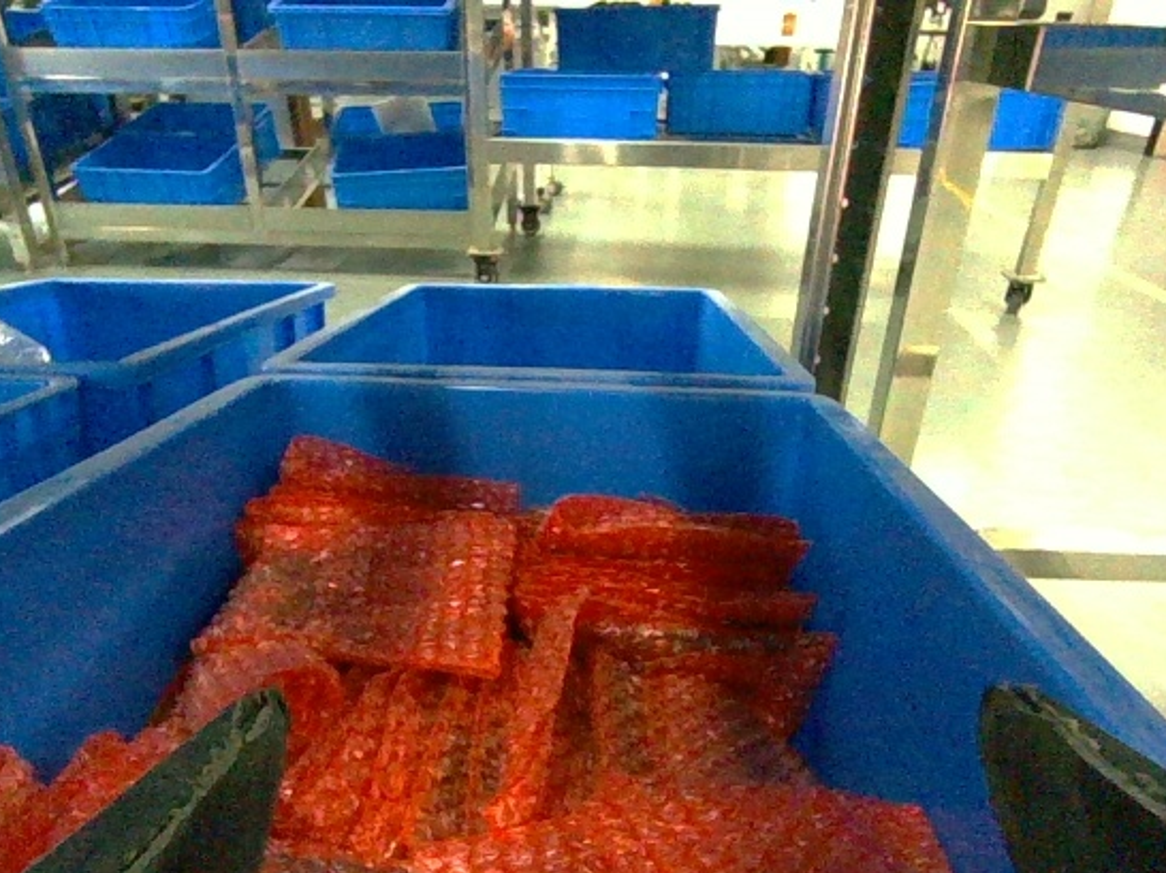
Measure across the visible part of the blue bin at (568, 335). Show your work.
Physical size ≈ 34.4 cm
Edges: (330, 330), (772, 340)
Apparent size = √((772 - 330)² + (340 - 330)²) = 442 px
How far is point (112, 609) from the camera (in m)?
0.343
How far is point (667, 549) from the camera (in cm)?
42.9
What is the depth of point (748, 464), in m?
0.514
